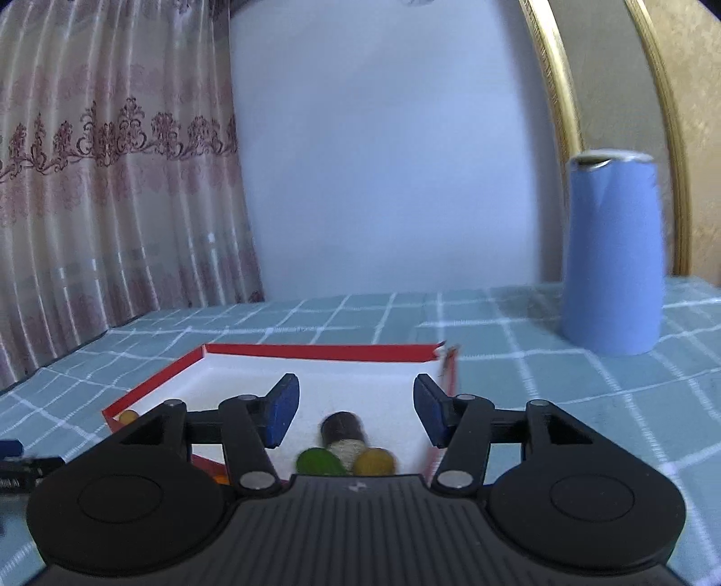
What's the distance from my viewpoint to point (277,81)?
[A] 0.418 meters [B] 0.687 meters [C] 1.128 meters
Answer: [C]
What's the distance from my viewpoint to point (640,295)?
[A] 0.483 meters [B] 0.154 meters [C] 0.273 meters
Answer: [C]
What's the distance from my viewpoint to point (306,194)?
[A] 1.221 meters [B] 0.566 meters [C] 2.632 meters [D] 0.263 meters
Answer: [A]
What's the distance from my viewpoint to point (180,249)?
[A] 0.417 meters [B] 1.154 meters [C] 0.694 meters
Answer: [B]
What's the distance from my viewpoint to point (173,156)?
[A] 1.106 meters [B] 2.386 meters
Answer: [A]
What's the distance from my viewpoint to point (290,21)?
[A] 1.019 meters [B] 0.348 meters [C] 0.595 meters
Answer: [A]
